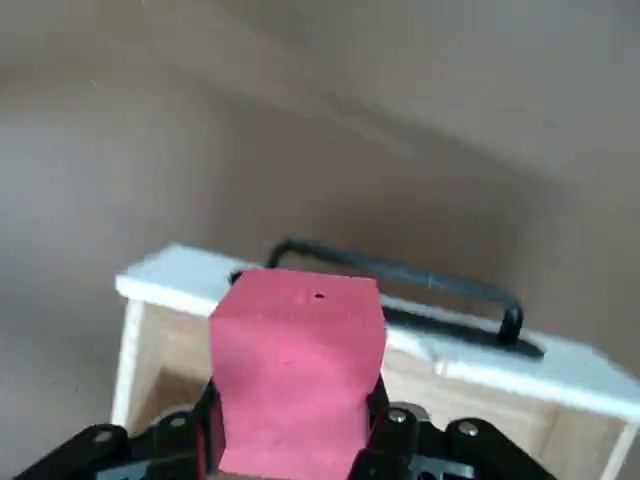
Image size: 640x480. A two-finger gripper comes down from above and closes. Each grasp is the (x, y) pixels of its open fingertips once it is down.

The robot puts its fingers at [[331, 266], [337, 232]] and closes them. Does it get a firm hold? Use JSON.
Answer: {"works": true}

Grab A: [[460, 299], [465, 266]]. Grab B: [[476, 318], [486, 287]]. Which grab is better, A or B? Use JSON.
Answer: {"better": "A", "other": "slips"}

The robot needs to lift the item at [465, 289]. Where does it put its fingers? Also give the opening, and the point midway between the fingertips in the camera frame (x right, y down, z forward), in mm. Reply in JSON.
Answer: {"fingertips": [[452, 298], [461, 266]], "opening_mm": 35, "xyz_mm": [138, 41, 393]}

